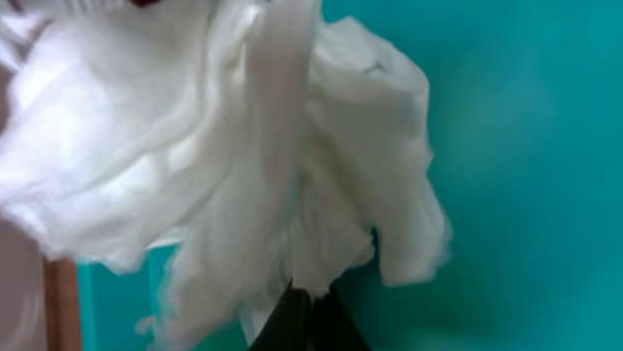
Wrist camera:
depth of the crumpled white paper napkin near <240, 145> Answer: 9.9 cm
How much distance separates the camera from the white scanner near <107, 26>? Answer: There isn't a white scanner in this view.
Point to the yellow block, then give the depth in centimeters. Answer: I'd need a view that shows the yellow block, and this one doesn't.
